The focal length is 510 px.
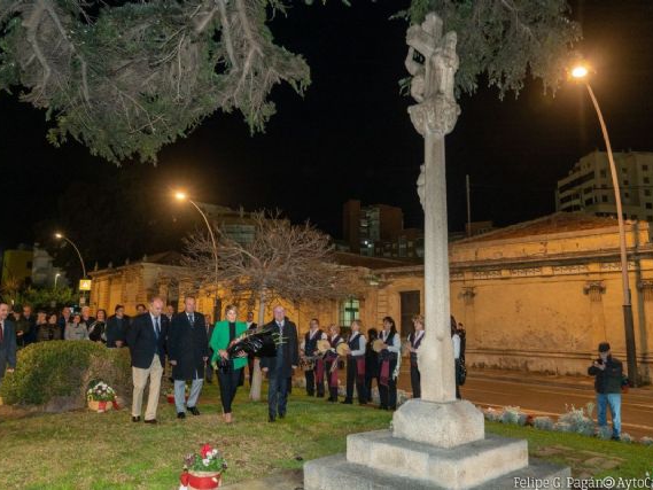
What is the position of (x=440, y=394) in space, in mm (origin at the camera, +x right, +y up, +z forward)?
(1167, -1531, 5159)

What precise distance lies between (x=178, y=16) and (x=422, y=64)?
3.15 m

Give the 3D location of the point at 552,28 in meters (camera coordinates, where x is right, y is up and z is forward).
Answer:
(3.43, 3.29, 7.60)

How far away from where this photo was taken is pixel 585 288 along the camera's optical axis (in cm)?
2027

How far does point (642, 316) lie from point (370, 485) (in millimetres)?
18685

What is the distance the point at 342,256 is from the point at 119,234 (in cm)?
2143

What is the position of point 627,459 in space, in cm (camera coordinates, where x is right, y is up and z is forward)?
(392, -280, 650)

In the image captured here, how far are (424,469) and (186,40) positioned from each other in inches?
228

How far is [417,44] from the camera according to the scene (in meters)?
6.06

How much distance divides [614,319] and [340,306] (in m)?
14.9

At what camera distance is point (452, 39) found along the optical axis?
5876mm

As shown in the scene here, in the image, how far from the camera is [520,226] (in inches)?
1006

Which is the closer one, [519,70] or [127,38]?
[127,38]

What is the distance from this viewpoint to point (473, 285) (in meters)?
24.1

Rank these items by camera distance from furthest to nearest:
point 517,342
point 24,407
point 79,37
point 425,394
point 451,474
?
point 517,342 > point 24,407 > point 79,37 > point 425,394 > point 451,474

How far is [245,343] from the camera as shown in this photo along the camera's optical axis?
887cm

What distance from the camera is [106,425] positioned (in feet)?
27.0

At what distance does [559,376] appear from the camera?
802 inches

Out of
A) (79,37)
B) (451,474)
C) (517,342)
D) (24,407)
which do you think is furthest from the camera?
(517,342)

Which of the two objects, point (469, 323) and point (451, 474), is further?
point (469, 323)

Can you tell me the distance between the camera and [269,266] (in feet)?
43.0

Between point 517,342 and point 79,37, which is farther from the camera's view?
point 517,342

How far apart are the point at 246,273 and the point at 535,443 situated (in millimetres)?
7940
